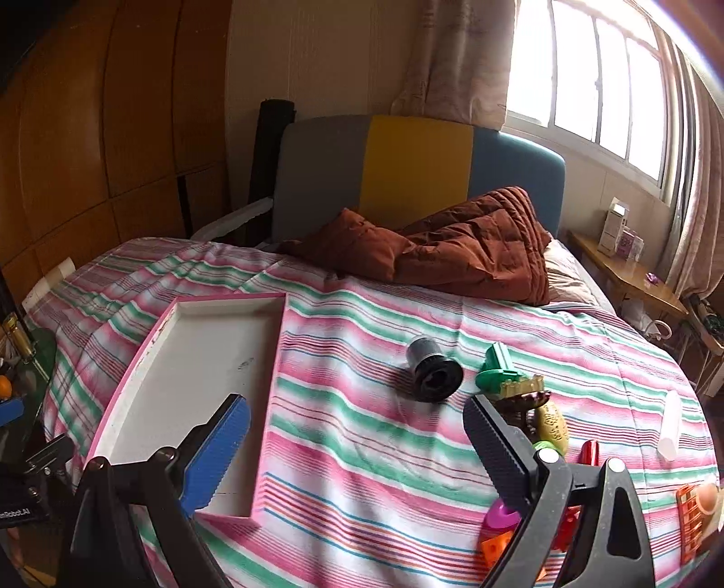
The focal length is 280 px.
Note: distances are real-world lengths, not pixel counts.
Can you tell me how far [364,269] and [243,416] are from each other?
38.8cm

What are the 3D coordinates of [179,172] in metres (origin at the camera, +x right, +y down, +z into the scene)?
(-0.833, -0.679, 0.992)

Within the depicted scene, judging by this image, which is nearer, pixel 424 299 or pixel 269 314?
pixel 269 314

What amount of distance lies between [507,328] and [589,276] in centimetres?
54.9

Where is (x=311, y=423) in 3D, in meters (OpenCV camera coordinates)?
(-0.043, 0.102, 0.248)

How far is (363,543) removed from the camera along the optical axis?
161 millimetres

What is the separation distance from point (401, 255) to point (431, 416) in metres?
0.289

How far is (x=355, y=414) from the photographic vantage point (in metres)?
0.267

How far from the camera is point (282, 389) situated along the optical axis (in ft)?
0.931

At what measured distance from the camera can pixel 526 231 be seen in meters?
0.489

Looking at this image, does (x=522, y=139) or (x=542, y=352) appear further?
(x=522, y=139)

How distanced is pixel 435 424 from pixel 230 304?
319mm

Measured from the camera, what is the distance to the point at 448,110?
787mm

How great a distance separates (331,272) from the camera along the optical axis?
0.501m

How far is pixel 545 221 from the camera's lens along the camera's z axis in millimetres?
782

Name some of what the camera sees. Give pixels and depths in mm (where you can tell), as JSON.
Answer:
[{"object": "brown quilted jacket", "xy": [453, 247], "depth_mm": 459}, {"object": "white tube", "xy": [670, 425]}, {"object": "black cylinder", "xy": [432, 373], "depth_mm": 274}, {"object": "shallow pink-rimmed white tray", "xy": [136, 367], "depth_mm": 260}, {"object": "wooden shelf", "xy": [634, 276]}]

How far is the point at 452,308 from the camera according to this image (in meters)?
0.431
